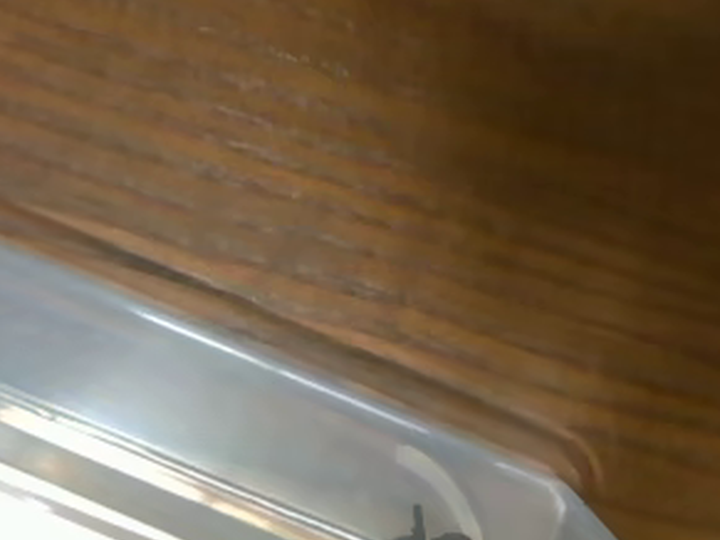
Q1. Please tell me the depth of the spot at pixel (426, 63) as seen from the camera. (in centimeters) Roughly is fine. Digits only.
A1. 15

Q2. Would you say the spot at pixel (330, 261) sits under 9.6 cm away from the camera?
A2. No

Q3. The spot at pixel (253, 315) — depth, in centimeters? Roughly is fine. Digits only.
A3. 16

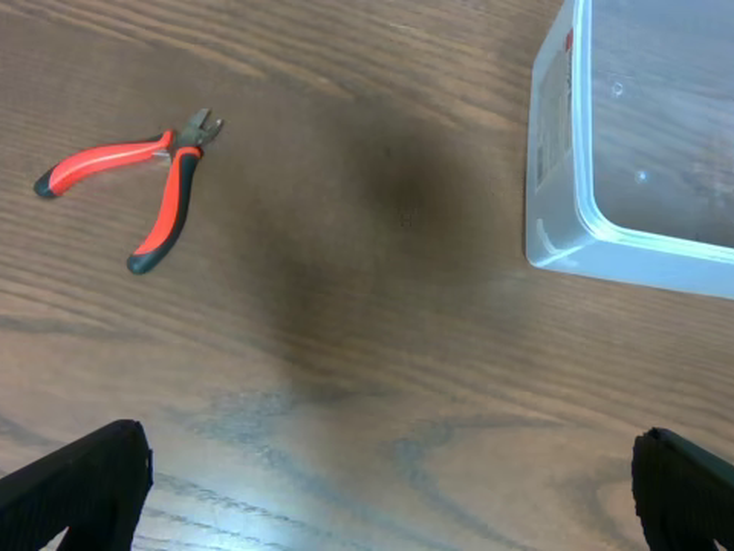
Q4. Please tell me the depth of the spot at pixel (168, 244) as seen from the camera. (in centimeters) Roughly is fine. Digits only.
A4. 29

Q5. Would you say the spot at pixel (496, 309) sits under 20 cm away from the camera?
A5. No

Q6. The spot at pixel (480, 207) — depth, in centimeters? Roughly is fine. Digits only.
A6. 32

